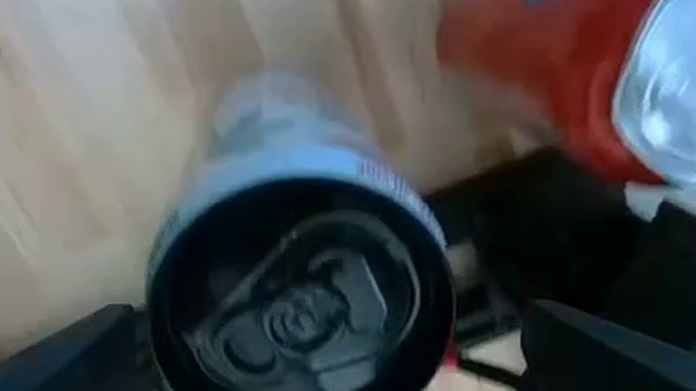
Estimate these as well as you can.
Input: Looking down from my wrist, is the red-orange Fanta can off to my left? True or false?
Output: False
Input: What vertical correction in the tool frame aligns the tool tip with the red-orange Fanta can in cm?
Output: 5.4cm up
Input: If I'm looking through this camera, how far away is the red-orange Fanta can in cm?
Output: Approx. 12.0cm
